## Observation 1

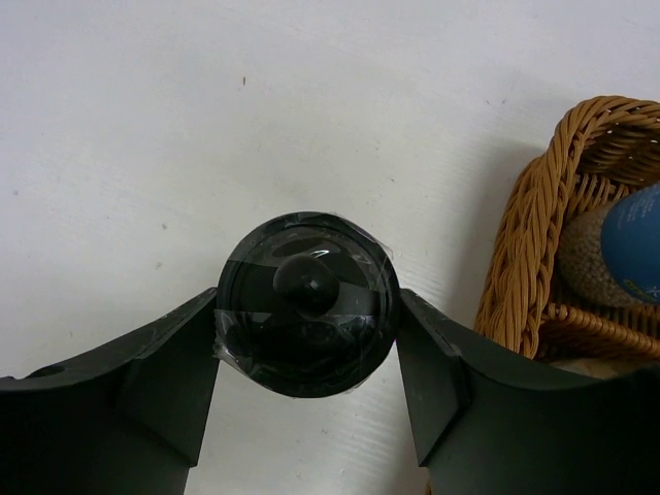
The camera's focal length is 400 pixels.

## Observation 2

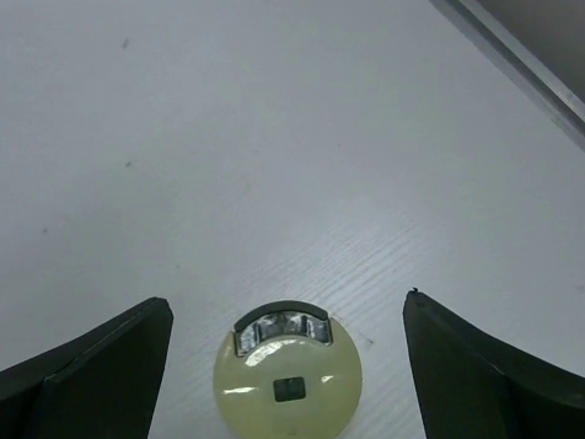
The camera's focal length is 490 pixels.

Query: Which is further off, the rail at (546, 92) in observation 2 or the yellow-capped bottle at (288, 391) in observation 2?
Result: The rail, I'd say.
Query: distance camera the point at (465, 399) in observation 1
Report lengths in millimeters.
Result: It's about 74 mm away.
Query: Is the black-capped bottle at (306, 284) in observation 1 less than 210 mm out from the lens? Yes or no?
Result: yes
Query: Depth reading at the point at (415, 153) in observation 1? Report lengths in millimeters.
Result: 264 mm, roughly.
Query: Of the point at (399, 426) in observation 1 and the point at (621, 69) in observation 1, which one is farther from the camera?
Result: My answer is the point at (621, 69) in observation 1.
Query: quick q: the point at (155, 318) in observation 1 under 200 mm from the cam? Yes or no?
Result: no
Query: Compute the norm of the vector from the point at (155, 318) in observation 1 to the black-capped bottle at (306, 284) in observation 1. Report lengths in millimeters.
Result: Looks like 161 mm.
